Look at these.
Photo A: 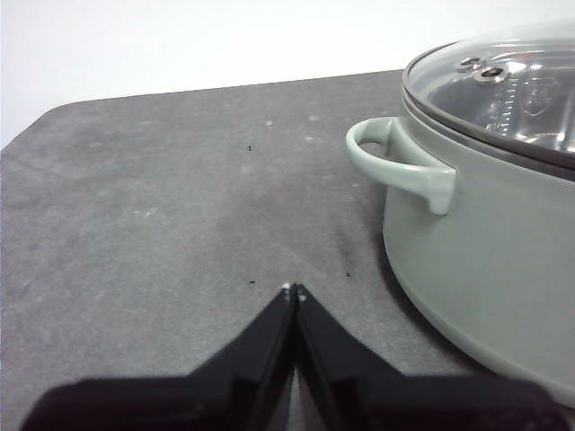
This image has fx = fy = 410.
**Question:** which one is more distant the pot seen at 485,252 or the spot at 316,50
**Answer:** the spot at 316,50

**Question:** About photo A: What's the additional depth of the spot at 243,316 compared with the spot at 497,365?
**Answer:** 7 centimeters

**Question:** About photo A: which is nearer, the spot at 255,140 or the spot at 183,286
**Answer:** the spot at 183,286

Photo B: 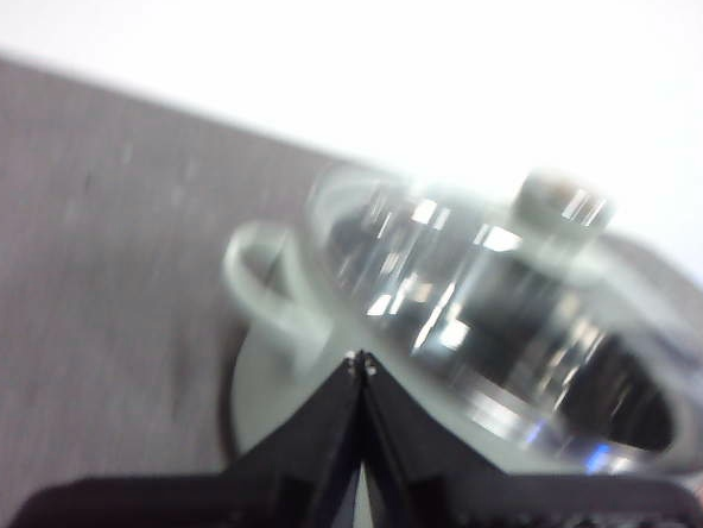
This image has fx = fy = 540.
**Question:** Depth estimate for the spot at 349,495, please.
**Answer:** 11 centimeters

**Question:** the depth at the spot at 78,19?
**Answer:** 66 centimeters

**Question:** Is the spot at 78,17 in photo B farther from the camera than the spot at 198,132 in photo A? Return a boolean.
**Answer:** true

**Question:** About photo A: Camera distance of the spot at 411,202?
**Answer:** 23 centimeters

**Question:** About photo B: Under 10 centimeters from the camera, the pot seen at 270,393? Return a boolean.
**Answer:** false

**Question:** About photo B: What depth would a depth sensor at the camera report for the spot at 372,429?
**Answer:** 10 centimeters

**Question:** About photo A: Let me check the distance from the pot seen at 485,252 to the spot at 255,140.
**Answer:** 39 centimeters

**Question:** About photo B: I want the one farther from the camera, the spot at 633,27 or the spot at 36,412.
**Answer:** the spot at 633,27

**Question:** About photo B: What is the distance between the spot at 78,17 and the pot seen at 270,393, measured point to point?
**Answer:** 61 centimeters

